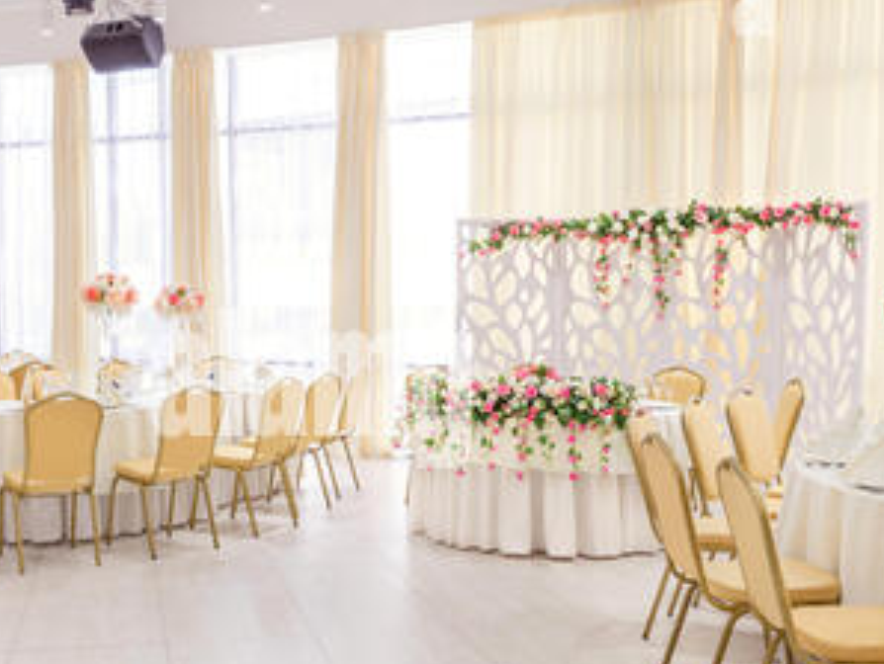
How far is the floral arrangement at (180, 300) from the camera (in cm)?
800.0
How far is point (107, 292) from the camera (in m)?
7.270
